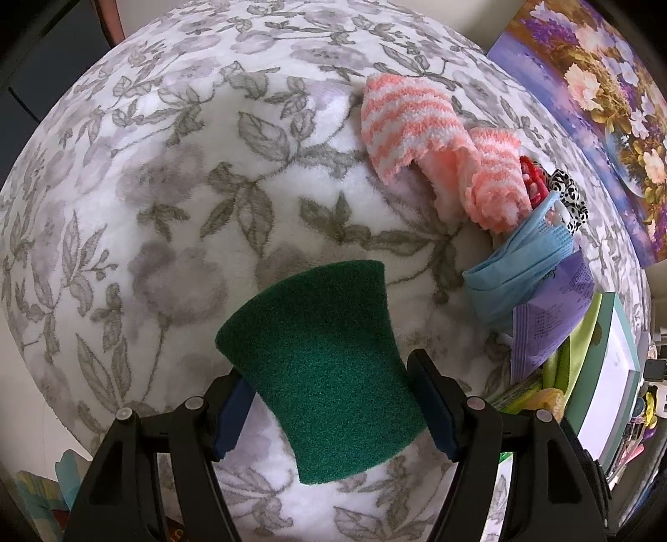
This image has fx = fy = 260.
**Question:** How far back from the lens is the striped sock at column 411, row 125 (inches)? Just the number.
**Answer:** 4.1

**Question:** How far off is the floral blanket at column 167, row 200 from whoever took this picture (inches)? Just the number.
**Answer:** 5.0

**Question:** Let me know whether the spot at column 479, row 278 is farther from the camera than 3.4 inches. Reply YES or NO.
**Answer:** YES

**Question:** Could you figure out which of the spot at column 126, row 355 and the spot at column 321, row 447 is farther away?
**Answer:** spot at column 126, row 355

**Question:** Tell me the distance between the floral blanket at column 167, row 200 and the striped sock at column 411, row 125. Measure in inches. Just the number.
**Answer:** 5.7

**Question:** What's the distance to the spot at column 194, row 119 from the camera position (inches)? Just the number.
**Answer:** 5.4

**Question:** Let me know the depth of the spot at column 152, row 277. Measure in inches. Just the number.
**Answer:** 4.8

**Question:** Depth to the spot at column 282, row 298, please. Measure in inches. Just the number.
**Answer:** 3.7

